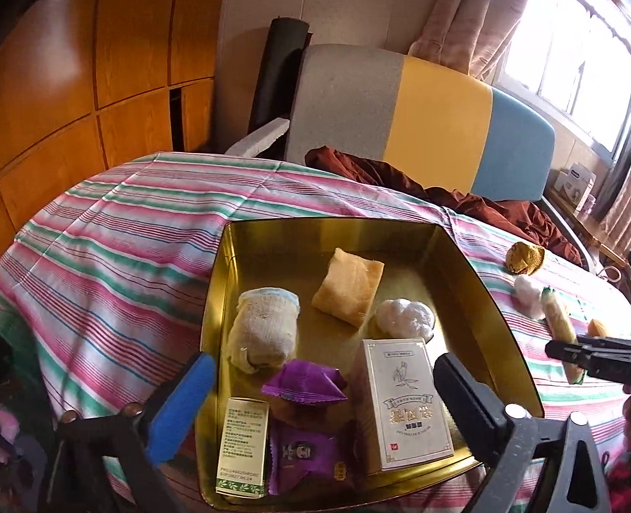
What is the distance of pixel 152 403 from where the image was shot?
2.52 inches

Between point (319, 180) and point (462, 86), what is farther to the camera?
point (462, 86)

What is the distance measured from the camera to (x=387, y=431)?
0.128 m

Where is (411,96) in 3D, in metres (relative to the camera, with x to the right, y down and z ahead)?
(0.344, -0.597, 0.790)

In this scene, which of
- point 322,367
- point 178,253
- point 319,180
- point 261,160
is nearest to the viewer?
point 322,367

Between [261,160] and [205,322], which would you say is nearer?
[205,322]

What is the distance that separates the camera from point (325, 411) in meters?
0.187

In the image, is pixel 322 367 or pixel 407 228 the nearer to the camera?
pixel 322 367

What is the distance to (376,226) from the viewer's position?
12.53 inches

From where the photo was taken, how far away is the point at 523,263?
33.1 centimetres

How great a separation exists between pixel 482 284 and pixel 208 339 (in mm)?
276

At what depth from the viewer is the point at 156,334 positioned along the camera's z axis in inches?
8.62

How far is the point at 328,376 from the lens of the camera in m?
0.169

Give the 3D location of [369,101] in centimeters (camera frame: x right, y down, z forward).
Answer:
(19.4, -57.5, 83.3)

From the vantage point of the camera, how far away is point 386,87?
2.615 feet

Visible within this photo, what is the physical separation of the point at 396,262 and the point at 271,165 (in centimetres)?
33.0

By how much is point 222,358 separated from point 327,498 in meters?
0.147

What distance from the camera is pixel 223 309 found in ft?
0.829

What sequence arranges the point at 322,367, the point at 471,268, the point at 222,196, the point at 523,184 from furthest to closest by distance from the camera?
1. the point at 523,184
2. the point at 222,196
3. the point at 471,268
4. the point at 322,367

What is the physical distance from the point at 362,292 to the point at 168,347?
19.9 centimetres

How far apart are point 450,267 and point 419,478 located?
0.245 meters

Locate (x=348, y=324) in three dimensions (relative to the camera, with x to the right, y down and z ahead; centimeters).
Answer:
(3.3, 6.8, 25.6)

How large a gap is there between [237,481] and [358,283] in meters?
0.207
